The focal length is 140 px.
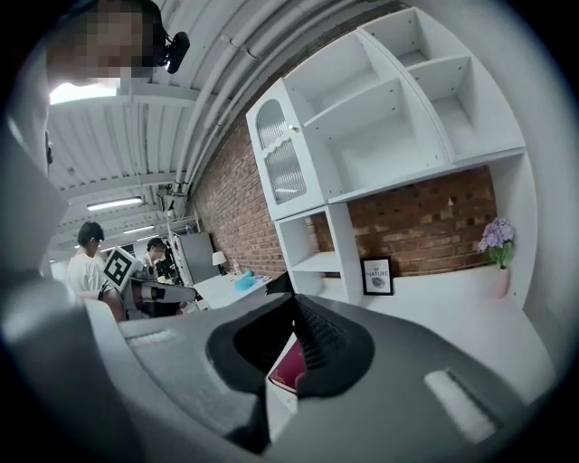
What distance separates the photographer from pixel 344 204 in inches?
24.24

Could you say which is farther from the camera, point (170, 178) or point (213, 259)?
point (170, 178)

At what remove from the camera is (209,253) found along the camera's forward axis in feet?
6.931

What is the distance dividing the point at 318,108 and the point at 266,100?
0.286 meters

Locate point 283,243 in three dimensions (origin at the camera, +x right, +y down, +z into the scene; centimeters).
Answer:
(-4.7, 8.1, 66.0)

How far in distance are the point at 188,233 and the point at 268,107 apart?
230.5 cm

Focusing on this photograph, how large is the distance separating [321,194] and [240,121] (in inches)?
55.34

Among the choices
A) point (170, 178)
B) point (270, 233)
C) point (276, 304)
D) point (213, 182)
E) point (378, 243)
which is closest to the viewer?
point (276, 304)

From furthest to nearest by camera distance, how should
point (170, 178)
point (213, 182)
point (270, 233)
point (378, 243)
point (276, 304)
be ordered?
point (170, 178) > point (213, 182) > point (270, 233) > point (378, 243) > point (276, 304)

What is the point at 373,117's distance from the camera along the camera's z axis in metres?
0.439

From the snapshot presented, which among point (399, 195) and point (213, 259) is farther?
point (213, 259)

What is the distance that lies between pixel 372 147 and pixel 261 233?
110.0 cm

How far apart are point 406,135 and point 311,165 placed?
0.454m

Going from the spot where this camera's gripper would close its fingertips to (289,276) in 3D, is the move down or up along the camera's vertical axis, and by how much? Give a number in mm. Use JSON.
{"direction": "down", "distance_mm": 213}

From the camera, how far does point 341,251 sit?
49.7 cm

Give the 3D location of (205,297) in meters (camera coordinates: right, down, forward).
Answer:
(-0.894, 0.715, 1.167)

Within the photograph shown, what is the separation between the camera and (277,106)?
509 mm

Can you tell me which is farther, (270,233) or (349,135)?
(270,233)

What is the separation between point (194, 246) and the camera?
196.5cm

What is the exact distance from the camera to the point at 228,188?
1531mm

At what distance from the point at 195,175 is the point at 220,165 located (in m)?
1.184

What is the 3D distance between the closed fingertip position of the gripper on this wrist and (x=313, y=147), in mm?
537

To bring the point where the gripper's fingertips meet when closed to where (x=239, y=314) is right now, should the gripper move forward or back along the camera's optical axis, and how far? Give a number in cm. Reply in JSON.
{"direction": "back", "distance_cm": 3.5}

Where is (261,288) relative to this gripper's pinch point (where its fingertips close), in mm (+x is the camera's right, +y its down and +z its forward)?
(-295, 516, 1088)

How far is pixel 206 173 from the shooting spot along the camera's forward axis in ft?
6.394

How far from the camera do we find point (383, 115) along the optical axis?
0.424 m

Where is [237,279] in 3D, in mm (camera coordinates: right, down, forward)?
(-678, 640, 1528)
